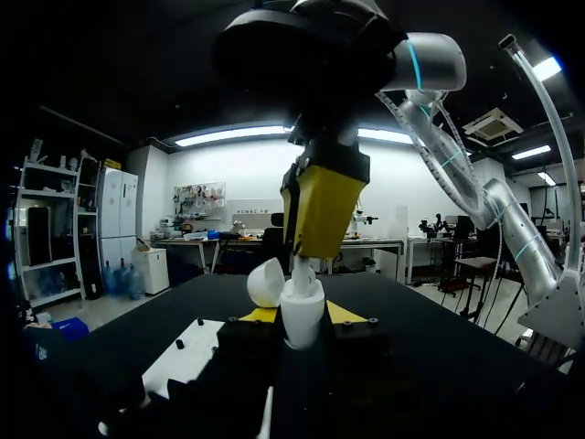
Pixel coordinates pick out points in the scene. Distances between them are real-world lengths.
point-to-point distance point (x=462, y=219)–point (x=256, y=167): 13.5 ft
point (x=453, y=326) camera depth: 0.8 ft
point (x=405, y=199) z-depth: 10.3 ft
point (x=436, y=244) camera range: 10.1 ft
